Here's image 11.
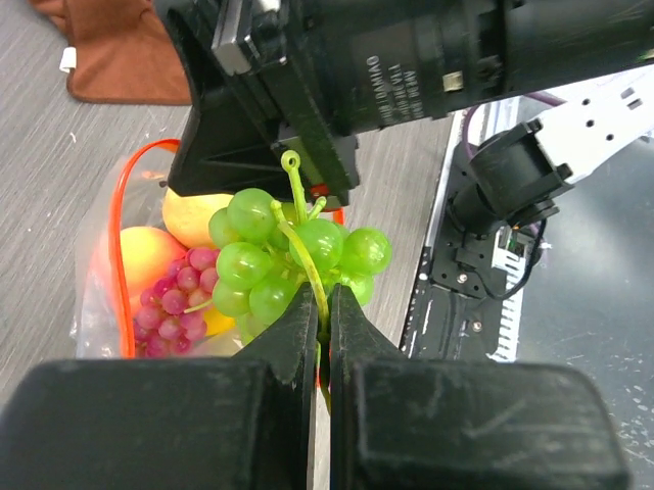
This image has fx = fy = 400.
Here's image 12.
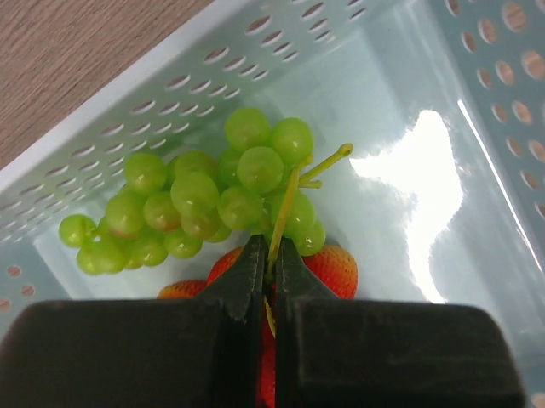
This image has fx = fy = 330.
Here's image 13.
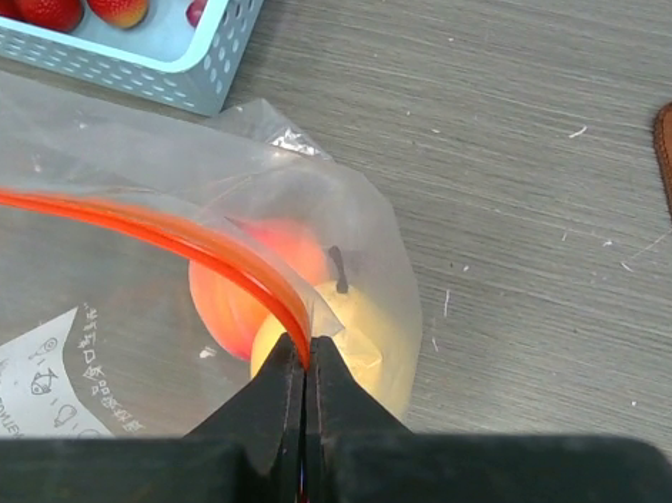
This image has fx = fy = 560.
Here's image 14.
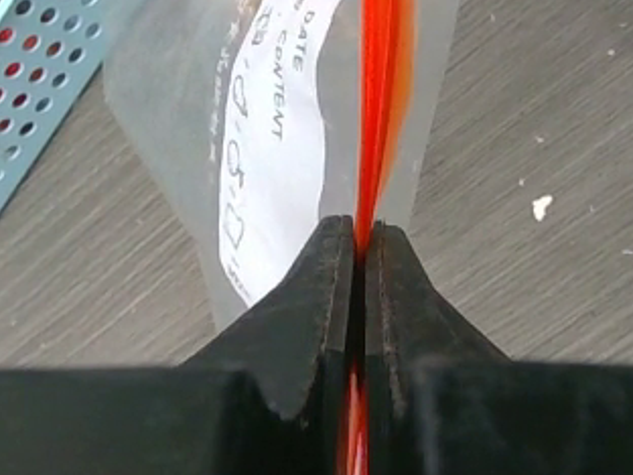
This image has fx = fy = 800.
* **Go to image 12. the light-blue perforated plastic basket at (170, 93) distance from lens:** 10.9 cm
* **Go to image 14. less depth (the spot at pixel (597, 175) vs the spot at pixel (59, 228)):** the spot at pixel (597, 175)
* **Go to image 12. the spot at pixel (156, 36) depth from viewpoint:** 16.6 cm
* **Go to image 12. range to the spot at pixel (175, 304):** 3.4 cm
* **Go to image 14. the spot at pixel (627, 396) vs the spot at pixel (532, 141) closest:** the spot at pixel (627, 396)
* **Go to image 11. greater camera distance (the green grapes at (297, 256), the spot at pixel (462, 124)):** the spot at pixel (462, 124)
